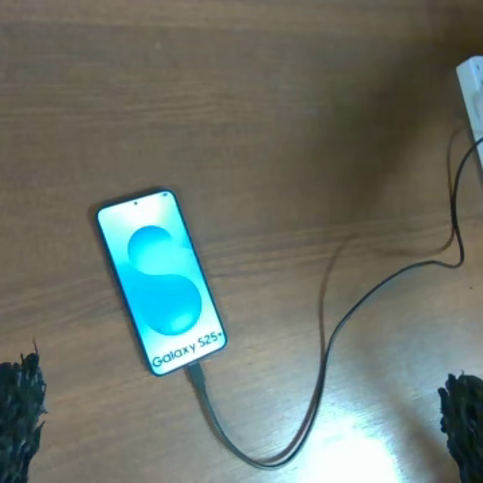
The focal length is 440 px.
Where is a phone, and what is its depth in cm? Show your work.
Pixel: (141, 223)
Endpoints: (131, 198), (192, 362)
Size in pixels = √((192 − 131)² + (362 − 198)²) = 175 px
True size ≈ 15.9 cm
Distance from the camera = focal length × true size / size in pixels = 440 × 15.9 / 175 = 40.0 cm
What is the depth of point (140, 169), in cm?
41.5
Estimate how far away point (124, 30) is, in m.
0.433
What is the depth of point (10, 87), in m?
0.381
